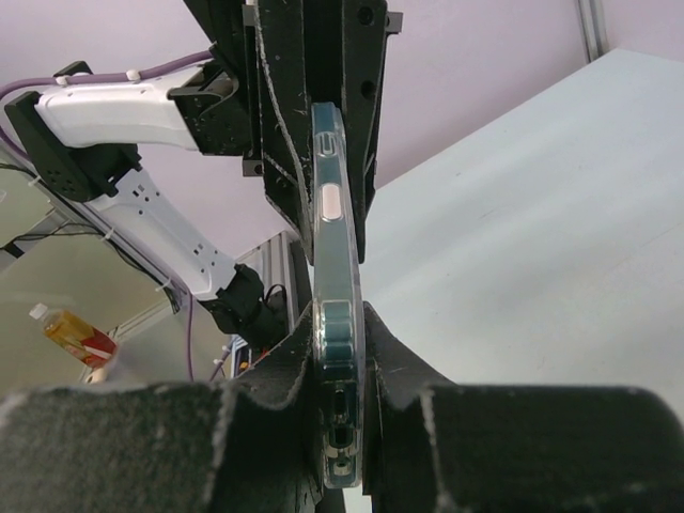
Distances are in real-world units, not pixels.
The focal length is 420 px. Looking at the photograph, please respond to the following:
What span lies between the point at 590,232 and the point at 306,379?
1.791ft

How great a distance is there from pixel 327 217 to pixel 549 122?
2.464 feet

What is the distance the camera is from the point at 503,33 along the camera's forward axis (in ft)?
2.60

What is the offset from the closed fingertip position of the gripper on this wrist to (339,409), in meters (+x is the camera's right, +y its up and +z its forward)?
(0.000, -0.016, -0.059)

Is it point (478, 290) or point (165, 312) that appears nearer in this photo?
point (478, 290)

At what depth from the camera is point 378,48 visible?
0.20 m

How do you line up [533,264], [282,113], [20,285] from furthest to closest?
[20,285] > [533,264] > [282,113]

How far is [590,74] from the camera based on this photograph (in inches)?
30.42

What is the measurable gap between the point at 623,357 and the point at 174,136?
1.528 ft

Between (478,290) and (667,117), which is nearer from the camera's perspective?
(478,290)

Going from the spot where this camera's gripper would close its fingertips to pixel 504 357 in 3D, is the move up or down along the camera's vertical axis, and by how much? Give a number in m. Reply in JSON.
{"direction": "down", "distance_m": 0.093}

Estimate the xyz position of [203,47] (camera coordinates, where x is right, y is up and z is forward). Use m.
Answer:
(-0.248, 0.366, 0.717)

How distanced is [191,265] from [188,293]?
1.446 feet

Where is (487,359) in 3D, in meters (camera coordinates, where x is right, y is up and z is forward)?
(0.160, -0.114, 0.474)

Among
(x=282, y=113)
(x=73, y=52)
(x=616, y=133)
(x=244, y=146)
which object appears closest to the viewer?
(x=282, y=113)

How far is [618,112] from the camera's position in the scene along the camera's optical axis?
0.66 m

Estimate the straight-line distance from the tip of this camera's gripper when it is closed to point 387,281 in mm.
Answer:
512

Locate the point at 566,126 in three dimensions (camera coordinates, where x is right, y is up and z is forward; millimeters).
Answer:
(370, 223, 697)

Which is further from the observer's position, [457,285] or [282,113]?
[457,285]

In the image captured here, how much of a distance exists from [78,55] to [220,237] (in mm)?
422

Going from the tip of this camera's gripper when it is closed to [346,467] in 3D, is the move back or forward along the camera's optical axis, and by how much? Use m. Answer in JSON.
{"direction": "back", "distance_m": 0.053}

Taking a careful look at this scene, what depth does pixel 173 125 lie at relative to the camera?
0.35 metres

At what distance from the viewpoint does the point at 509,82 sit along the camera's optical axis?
851mm

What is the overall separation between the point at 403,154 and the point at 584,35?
1.372 feet

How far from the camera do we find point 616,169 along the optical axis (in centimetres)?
57.5

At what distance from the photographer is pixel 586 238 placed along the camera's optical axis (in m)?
0.52

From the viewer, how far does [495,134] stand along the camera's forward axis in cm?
79.4
